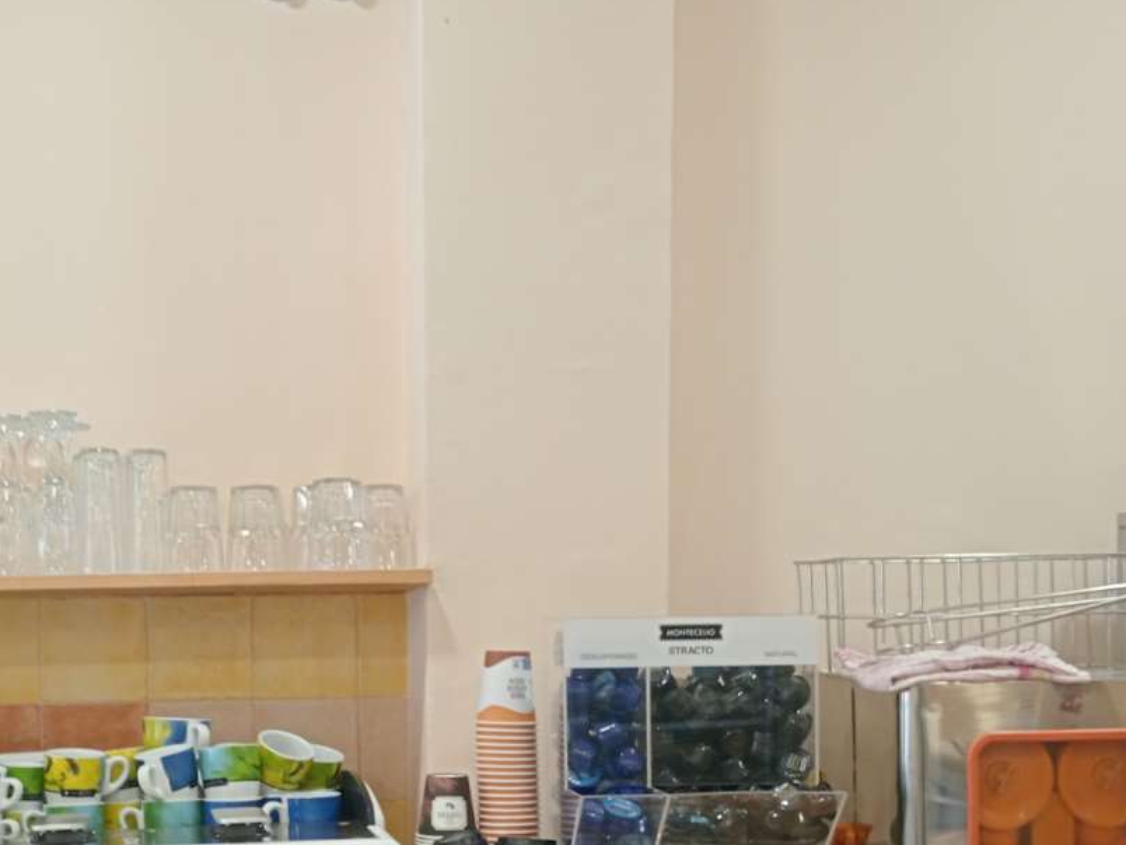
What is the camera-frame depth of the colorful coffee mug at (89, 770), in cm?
195.5
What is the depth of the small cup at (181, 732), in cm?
200.8
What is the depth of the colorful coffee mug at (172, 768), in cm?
202.1
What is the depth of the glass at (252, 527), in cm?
231.0
